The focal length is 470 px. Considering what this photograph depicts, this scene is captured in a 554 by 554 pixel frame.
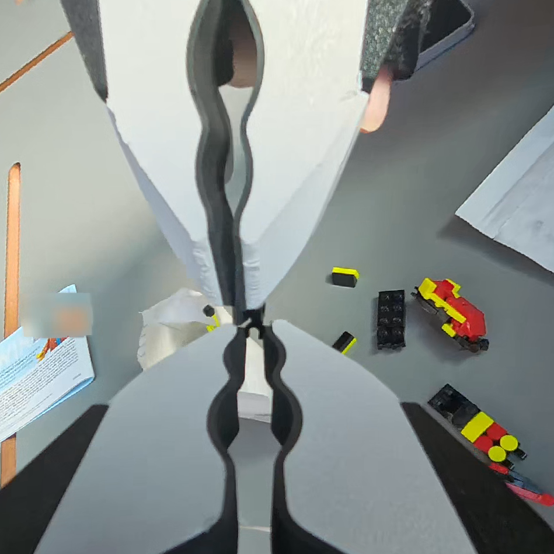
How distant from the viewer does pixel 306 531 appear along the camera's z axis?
64mm

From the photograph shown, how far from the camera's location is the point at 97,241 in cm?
45.9

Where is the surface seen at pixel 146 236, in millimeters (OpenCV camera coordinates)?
(-119, -31, 431)

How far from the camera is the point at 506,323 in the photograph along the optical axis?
271 mm

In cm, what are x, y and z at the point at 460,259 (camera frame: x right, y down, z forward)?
(11.1, -0.7, 30.1)

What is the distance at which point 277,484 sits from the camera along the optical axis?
2.88 inches

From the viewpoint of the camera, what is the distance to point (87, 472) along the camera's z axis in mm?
74

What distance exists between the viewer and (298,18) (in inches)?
4.38

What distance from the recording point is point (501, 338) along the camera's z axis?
26.9 centimetres

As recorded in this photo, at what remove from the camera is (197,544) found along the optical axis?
0.062 meters

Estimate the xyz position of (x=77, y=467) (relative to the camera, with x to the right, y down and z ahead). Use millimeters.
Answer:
(-35, 33, 75)

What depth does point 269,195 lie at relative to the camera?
0.373 ft
